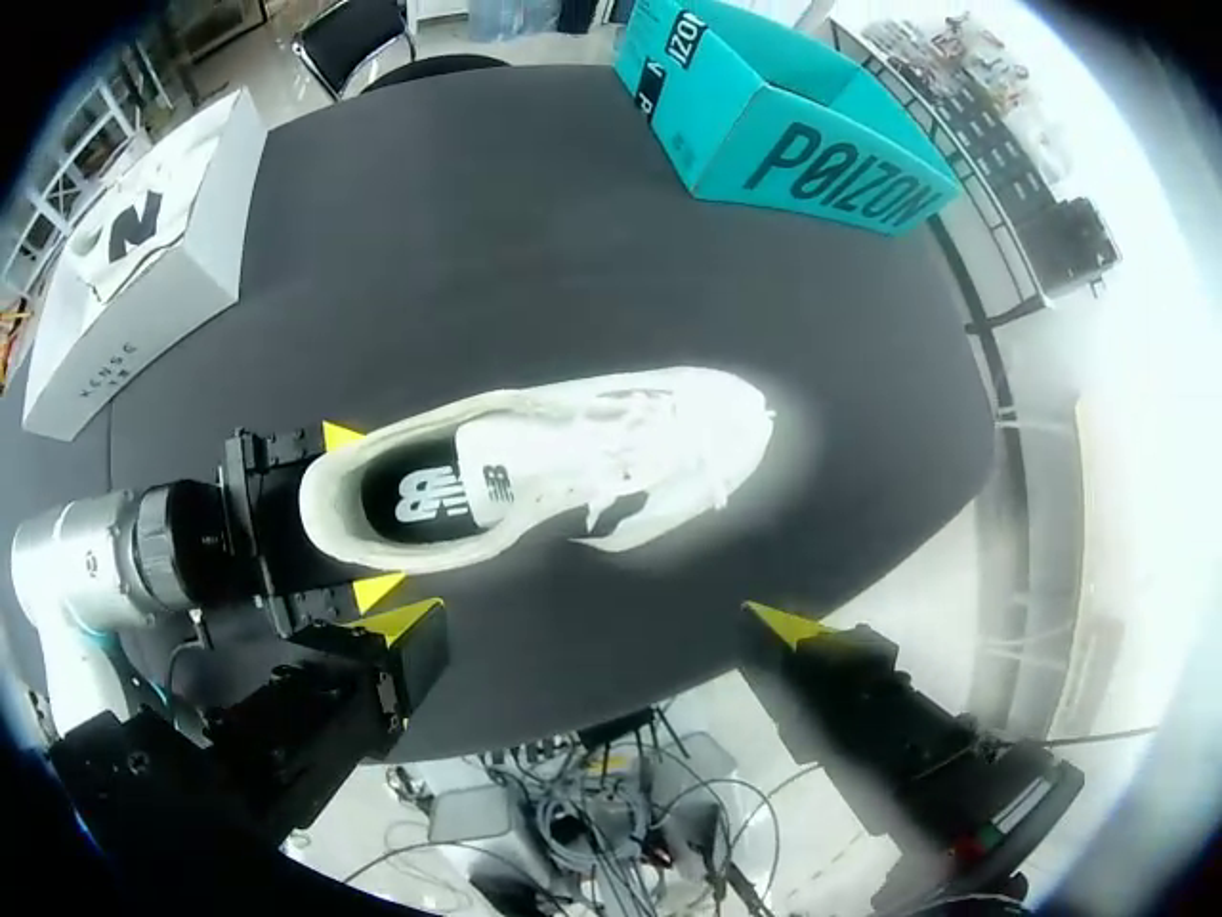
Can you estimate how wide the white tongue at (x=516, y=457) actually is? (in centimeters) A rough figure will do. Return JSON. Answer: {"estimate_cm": 6}
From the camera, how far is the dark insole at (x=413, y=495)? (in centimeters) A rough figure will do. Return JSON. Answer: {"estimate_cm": 22}
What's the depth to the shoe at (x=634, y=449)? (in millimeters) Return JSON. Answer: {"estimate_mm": 205}
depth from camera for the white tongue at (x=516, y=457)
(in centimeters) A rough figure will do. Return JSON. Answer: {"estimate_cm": 19}
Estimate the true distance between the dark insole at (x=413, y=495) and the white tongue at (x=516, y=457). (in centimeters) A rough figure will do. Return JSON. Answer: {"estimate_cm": 8}
